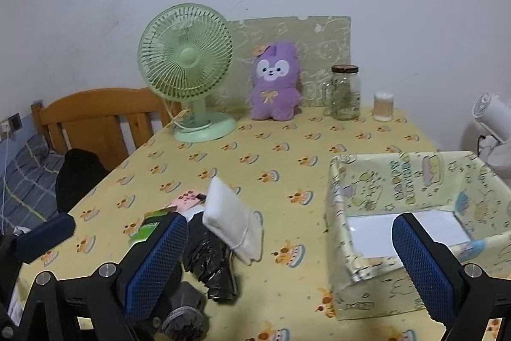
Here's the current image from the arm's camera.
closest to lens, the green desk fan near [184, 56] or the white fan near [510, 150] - the green desk fan
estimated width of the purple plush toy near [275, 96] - 12.2 centimeters
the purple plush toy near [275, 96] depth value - 68.2 centimeters
